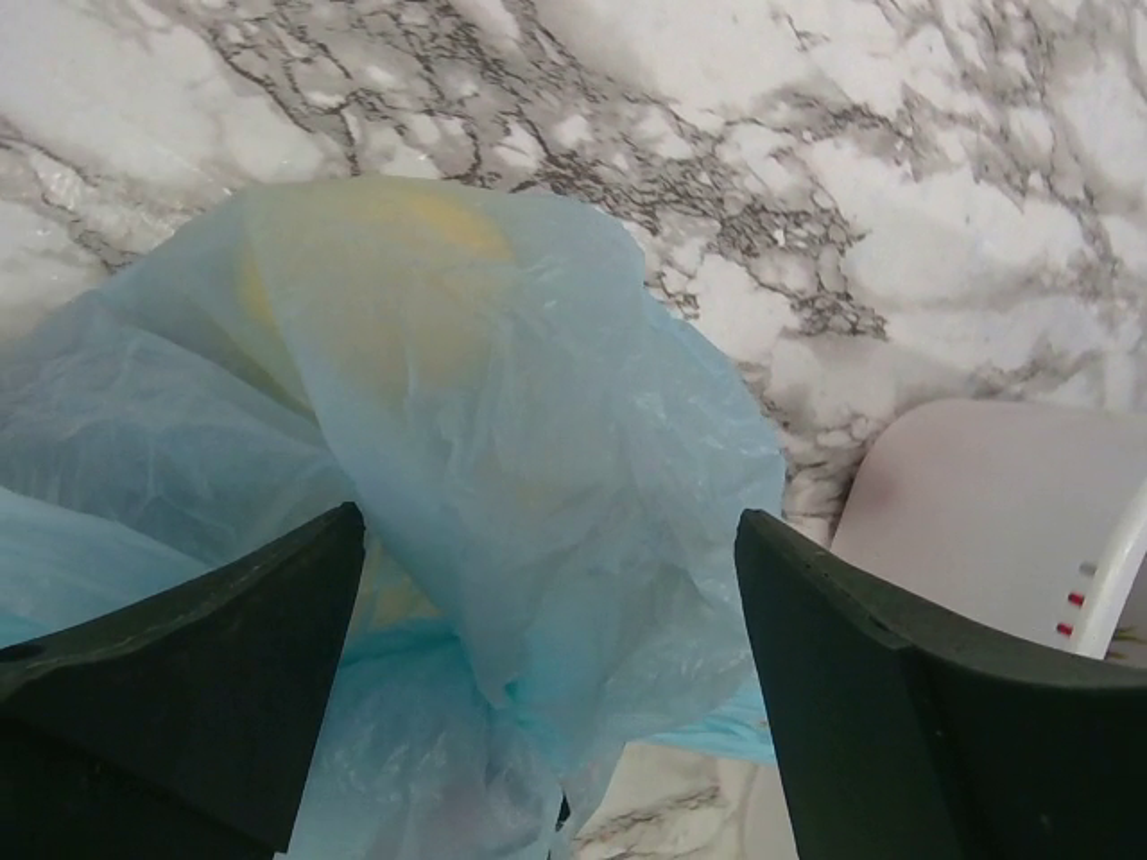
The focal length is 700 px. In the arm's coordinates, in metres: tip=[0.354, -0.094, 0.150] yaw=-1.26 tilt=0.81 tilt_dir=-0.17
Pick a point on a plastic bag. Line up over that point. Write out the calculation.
Plastic bag: pixel (388, 359)
Where the gripper would land: (406, 433)
Gap right in the image ≈ -0.027 m
Gap up in the image ≈ 0.035 m
Image right, in the arm's axes = (cos(yaw), sin(yaw)) = (cos(-1.26), sin(-1.26)) = (0.306, -0.952)
Image up, in the arm's axes = (-sin(yaw), cos(yaw)) = (0.952, 0.306)
Move = gap right × image right + gap up × image up = -0.027 × (0.306, -0.952) + 0.035 × (0.952, 0.306) = (0.025, 0.036) m
Target = tip + move = (0.354, -0.094) + (0.025, 0.036) = (0.379, -0.058) m
Distance to move = √(0.025² + 0.036²) = 0.044 m
Lined up to begin with (within 0.02 m)? 0.044 ≥ 0.02, so no
